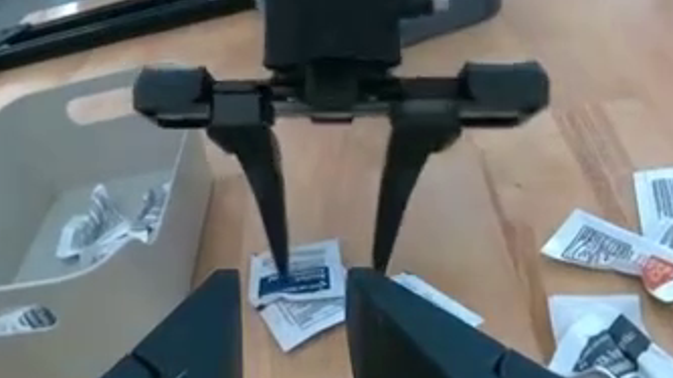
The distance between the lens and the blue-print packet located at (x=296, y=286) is 337 millimeters.
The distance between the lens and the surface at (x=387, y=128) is 443 millimeters.
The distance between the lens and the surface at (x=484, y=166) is 389 millimeters.
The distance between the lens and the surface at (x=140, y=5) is 713 millimeters.
